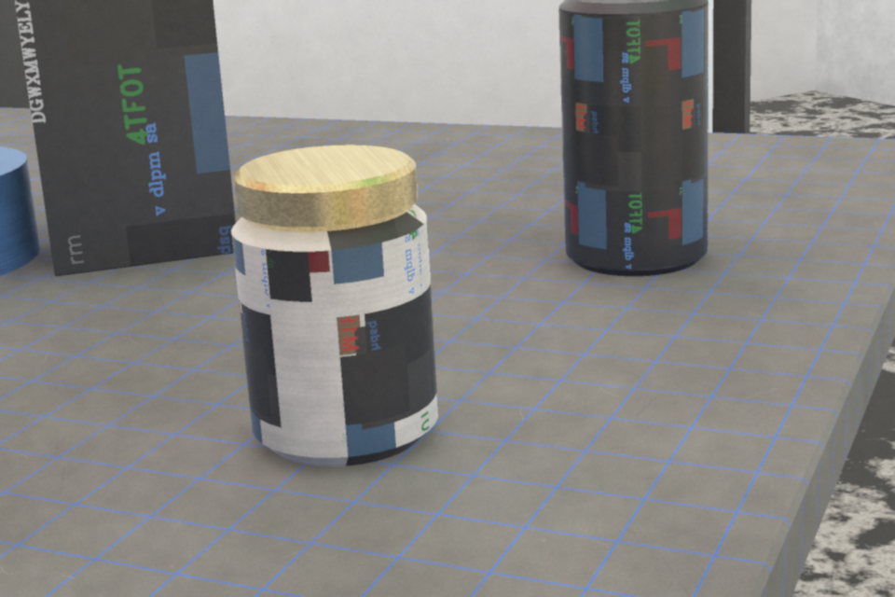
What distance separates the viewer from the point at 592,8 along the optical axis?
24.65 inches

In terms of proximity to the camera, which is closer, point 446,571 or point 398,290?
point 446,571

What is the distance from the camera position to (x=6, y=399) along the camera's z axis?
0.556 m

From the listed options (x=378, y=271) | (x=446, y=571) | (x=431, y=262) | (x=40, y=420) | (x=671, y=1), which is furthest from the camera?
(x=431, y=262)

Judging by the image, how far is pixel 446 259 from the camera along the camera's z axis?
2.294ft

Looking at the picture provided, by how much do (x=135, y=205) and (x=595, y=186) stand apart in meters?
0.224

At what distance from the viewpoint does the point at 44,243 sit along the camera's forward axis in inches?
30.09

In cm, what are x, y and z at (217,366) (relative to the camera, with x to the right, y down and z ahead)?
(-9.1, 2.7, 57.8)

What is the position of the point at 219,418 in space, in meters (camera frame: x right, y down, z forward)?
(-0.082, 0.043, 0.527)

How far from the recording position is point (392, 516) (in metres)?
0.446

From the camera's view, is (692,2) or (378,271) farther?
(692,2)

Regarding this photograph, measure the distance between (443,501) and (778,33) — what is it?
15.328 feet

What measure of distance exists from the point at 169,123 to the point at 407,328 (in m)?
0.274

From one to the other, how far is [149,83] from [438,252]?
15.9 centimetres

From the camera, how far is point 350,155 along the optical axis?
1.599 ft

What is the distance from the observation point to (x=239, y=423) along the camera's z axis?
20.53 inches

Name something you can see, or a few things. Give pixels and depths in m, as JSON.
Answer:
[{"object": "can", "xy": [635, 133], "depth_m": 0.634}]

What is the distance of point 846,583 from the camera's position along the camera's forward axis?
1893 mm
